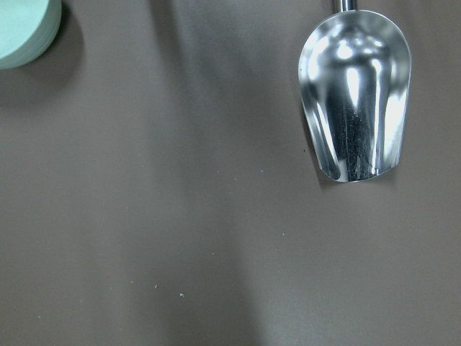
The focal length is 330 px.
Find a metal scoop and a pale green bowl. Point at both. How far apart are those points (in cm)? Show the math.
Metal scoop: at (356, 59), depth ≈ 29.0 cm
Pale green bowl: at (18, 45), depth ≈ 29.7 cm
Offset in the image plane ≈ 30.0 cm
Depth offset = 29.7 − 29.0 = 0.7 cm
Straight-line distance = √(offset in the image plane² + depth offset²) = √(30.0² + 0.7²) = 30.0 cm
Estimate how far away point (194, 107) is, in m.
0.336
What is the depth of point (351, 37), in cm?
28.8
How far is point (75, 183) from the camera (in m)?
0.341
